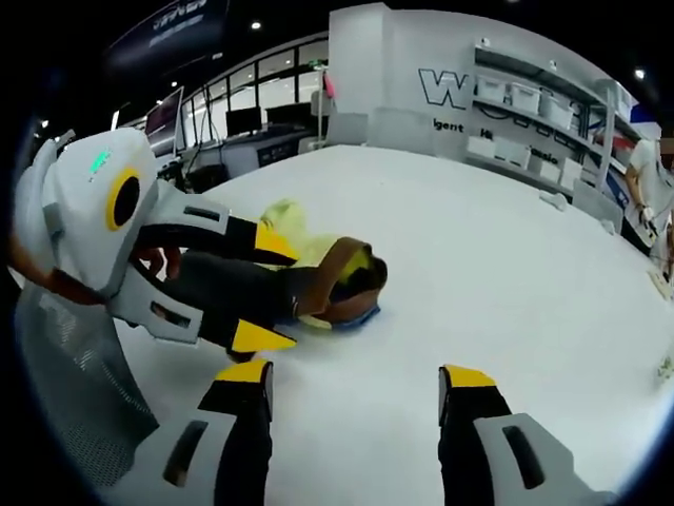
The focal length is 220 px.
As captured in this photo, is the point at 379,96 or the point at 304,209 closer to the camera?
the point at 304,209

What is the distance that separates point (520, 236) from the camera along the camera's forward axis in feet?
1.119

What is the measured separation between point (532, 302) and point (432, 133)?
4.972ft

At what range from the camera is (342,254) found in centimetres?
17.7

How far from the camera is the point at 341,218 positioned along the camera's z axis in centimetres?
36.9

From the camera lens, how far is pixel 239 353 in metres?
0.165

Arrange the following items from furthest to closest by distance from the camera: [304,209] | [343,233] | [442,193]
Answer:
1. [442,193]
2. [304,209]
3. [343,233]

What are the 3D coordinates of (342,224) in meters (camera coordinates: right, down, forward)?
(-0.010, -0.064, 0.356)

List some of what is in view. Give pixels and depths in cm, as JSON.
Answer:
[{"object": "table", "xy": [506, 263], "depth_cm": 27.5}]

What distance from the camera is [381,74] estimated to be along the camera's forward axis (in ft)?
5.744

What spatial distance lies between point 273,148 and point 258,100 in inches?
100.13

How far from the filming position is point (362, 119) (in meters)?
2.054

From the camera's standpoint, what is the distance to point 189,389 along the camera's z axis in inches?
5.30

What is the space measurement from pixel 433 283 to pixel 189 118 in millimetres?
7174

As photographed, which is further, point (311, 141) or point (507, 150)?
point (311, 141)

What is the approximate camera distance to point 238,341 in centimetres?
12.0

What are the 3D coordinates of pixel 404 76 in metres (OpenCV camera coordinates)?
(0.645, -2.167, 1.837)

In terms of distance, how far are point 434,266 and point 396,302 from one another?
8.4 cm
